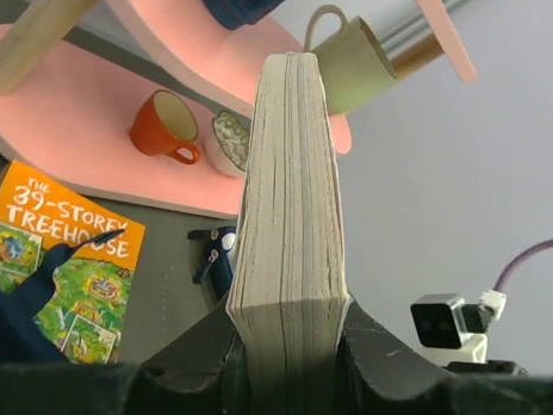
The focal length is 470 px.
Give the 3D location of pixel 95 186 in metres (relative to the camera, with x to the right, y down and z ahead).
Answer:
(-0.171, -0.020, 0.447)

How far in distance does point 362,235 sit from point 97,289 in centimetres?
54.2

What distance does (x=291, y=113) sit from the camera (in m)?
0.138

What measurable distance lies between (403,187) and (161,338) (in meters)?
0.514

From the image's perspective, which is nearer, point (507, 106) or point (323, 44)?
point (323, 44)

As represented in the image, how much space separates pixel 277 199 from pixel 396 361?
4.4 centimetres

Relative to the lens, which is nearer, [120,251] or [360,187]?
[120,251]

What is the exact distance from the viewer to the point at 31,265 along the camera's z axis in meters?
0.362

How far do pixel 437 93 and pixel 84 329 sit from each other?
67.6 cm

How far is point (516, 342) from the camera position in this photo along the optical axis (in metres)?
0.694

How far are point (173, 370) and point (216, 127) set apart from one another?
548mm

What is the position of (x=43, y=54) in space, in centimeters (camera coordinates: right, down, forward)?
(-18.8, -12.3, 38.2)

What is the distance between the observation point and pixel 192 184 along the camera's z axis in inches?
22.61

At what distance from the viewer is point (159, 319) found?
471 millimetres

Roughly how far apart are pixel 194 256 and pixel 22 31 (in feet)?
0.965

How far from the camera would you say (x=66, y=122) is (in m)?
0.452

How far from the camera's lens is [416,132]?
812mm

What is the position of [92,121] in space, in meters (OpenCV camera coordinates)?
(-0.188, -0.088, 0.483)

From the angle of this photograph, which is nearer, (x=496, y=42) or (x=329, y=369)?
(x=329, y=369)

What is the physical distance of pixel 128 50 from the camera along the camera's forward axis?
62.7cm

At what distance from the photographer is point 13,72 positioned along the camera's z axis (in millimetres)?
388

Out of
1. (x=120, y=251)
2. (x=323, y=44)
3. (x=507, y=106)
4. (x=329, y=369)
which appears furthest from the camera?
(x=507, y=106)

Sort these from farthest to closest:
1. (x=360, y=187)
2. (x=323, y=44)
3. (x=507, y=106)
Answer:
(x=360, y=187) > (x=507, y=106) > (x=323, y=44)
